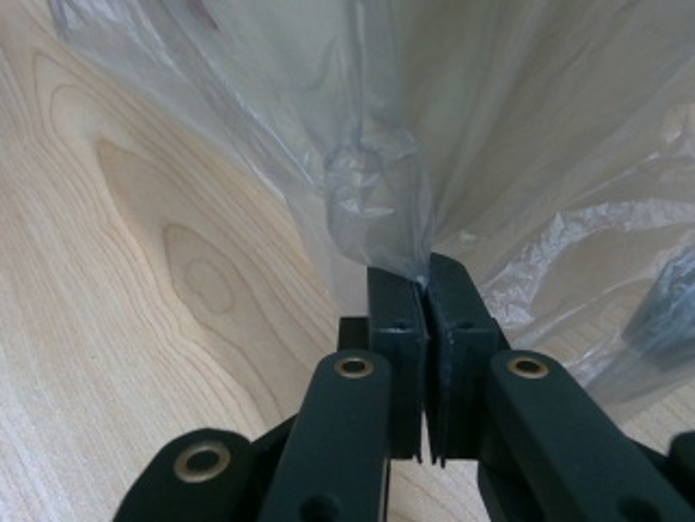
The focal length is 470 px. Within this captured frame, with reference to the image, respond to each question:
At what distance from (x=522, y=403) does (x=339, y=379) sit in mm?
25

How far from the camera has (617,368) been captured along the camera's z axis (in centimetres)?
14.5

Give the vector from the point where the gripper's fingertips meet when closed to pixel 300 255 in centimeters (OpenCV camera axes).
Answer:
(-3.1, -0.9, 6.4)

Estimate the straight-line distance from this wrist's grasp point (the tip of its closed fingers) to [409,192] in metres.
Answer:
0.02

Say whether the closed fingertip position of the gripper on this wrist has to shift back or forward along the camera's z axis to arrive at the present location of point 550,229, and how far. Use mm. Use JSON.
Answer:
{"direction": "forward", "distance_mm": 55}

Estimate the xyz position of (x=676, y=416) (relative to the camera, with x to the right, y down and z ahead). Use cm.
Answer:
(10.1, 4.8, 13.9)

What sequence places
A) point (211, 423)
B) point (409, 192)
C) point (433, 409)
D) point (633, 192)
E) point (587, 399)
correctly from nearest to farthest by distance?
point (587, 399)
point (433, 409)
point (409, 192)
point (211, 423)
point (633, 192)

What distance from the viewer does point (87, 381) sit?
160 millimetres

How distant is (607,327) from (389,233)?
96 millimetres

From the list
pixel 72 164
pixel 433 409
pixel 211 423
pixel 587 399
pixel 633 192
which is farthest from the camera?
pixel 72 164

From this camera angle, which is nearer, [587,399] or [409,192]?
[587,399]

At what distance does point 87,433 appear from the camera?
0.15 m

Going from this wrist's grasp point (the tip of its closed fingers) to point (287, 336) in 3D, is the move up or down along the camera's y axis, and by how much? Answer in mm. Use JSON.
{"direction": "down", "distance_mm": 19}

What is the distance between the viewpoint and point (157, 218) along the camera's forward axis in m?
0.19

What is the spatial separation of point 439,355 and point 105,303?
0.453 feet

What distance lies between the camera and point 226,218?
7.27 inches

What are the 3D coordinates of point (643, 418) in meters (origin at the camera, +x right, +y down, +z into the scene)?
(0.088, 0.047, 0.136)

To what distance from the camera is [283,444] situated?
0.208 ft

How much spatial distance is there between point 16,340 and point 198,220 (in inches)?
2.90

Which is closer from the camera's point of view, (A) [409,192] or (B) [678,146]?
(A) [409,192]

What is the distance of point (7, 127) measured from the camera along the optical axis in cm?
21.3

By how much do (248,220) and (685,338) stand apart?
6.14 inches

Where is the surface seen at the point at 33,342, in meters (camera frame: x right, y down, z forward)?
(-0.108, 0.028, 0.167)

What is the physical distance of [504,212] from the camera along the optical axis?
16.5 cm

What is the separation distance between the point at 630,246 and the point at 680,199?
0.03 metres

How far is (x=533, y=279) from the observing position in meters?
0.16

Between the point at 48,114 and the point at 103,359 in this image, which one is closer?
the point at 103,359
